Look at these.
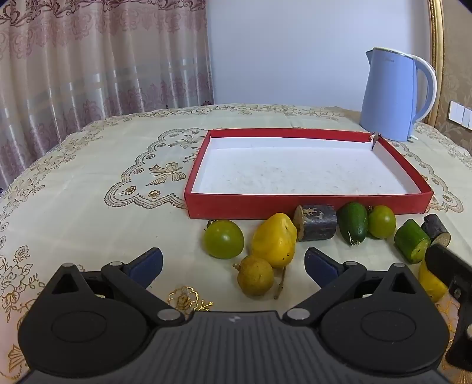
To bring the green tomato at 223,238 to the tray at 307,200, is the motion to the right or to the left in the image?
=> right
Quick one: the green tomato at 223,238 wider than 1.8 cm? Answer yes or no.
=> yes
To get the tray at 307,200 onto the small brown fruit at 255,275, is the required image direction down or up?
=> down
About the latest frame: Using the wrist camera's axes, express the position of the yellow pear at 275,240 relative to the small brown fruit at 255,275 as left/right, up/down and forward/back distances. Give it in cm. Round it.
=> 2 to the right / 2 up / 2 forward
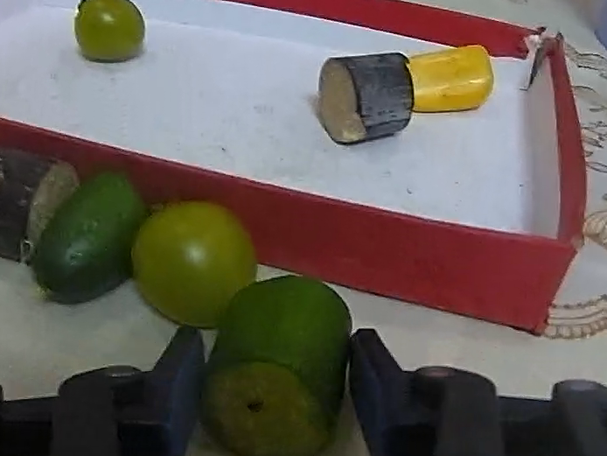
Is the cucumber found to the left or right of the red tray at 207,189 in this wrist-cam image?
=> left
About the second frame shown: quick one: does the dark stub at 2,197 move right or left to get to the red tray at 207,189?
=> right
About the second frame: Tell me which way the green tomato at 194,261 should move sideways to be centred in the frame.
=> right
